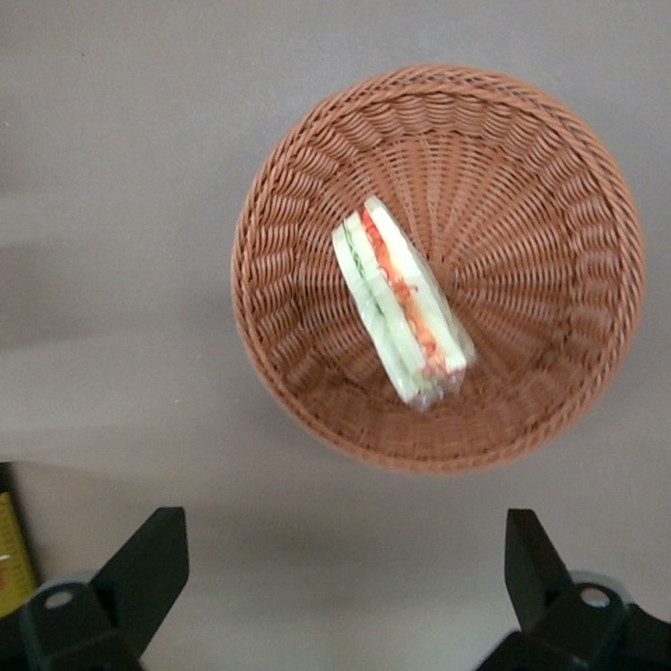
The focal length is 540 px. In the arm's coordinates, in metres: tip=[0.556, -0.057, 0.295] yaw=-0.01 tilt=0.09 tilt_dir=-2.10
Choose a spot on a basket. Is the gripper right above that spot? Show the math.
Basket: pixel (501, 185)
Where the gripper would land: (383, 354)
Offset right in the image ≈ 0.084 m
Offset up in the image ≈ 0.106 m
Image right, in the arm's axes = (cos(yaw), sin(yaw)) = (cos(-0.01), sin(-0.01)) = (1.000, -0.010)
Image up, in the arm's axes = (-sin(yaw), cos(yaw)) = (0.010, 1.000)
Move = offset right × image right + offset up × image up = 0.084 × (1.000, -0.010) + 0.106 × (0.010, 1.000) = (0.085, 0.105) m
Target = tip + move = (0.556, -0.057) + (0.085, 0.105) = (0.641, 0.048) m
Distance to move = √(0.085² + 0.105²) = 0.135 m
Lined up (within 0.02 m)? 0.135 ≥ 0.02, so no
